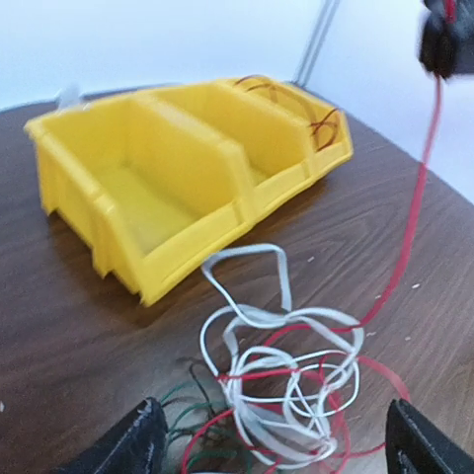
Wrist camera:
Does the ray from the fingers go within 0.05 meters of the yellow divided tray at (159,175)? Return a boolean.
false

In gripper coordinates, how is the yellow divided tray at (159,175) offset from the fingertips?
0.112 meters left, 0.025 meters up and 0.241 meters forward

